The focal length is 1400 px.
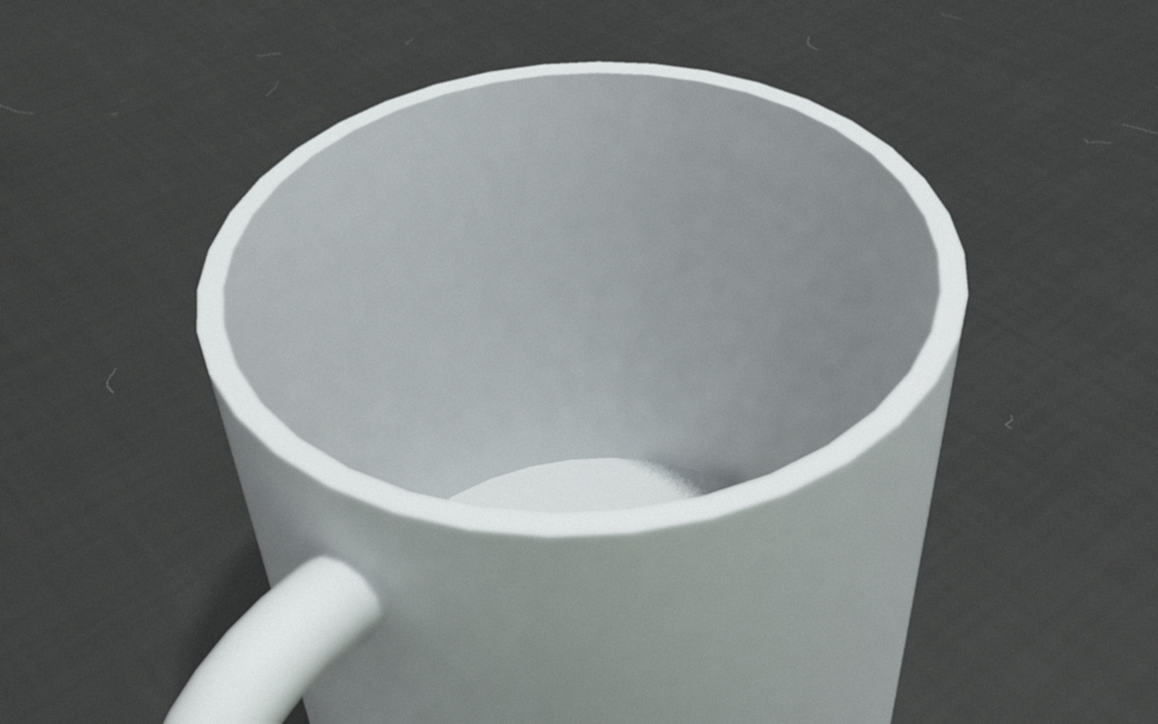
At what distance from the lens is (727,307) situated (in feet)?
0.727

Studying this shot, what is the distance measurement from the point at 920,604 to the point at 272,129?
0.203m

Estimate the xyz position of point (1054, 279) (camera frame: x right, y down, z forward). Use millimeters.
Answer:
(99, -17, 292)

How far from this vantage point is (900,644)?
0.187 m

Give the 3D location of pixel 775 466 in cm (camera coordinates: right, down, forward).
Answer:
(3.3, 1.8, 23.6)

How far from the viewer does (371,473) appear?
0.227 metres

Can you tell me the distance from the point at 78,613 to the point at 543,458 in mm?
83

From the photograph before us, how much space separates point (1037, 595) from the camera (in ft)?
0.756

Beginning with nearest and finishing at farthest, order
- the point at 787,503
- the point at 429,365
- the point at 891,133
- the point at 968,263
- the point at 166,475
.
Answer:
the point at 787,503
the point at 429,365
the point at 166,475
the point at 968,263
the point at 891,133

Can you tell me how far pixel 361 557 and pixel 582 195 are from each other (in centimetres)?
8.5

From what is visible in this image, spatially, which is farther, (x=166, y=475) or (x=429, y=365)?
(x=166, y=475)

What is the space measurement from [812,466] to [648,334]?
9.3cm

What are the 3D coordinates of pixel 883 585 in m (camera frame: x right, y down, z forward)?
(0.036, 0.026, 0.165)

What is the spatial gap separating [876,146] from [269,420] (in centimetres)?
8.7

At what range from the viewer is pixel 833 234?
0.646 ft

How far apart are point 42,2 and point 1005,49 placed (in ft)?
0.888

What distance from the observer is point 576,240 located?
22.0cm

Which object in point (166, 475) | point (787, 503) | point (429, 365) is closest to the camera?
point (787, 503)

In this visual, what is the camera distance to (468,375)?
232 mm

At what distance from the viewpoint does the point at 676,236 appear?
0.712ft

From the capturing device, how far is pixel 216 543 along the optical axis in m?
0.246

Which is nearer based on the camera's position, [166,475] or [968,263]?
[166,475]
